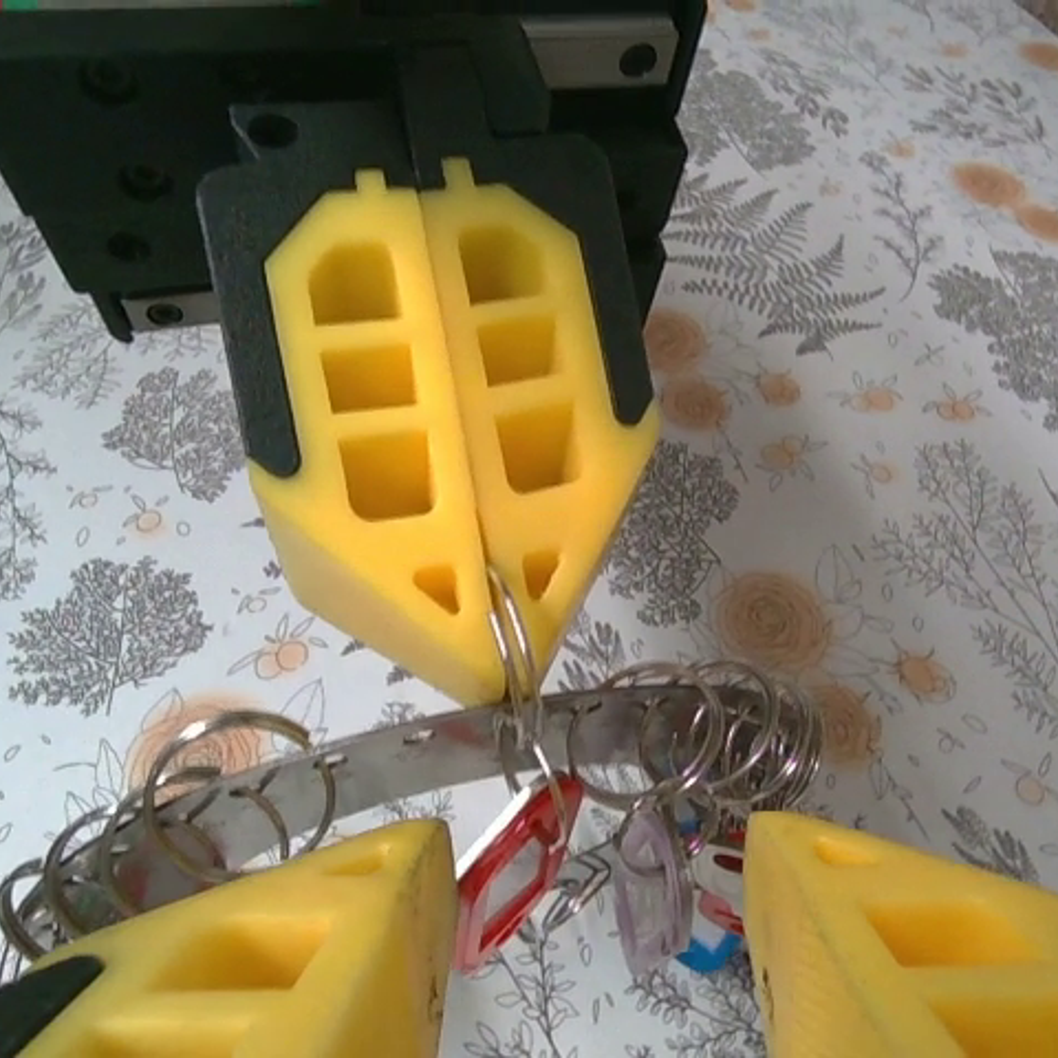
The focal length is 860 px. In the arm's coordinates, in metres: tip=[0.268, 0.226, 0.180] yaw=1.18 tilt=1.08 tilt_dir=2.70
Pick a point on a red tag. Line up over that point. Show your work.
Red tag: pixel (508, 869)
Where the gripper would land: (540, 1036)
Error right in the image ≈ -0.011 m
Error up in the image ≈ 0.005 m
Image right, in the arm's axes = (cos(yaw), sin(yaw)) = (cos(1.18), sin(1.18)) = (0.381, 0.925)
Image up, in the arm's axes = (-sin(yaw), cos(yaw)) = (-0.925, 0.381)
Move = error right × image right + error up × image up = -0.011 × (0.381, 0.925) + 0.005 × (-0.925, 0.381) = (-0.009, -0.008) m
New position = tip + move = (0.268, 0.226) + (-0.009, -0.008) = (0.259, 0.218) m
Distance to move = √((-0.009)² + (-0.008)²) = 0.012 m
Lined up to begin with (within 0.02 m)? 0.012 < 0.02, so yes
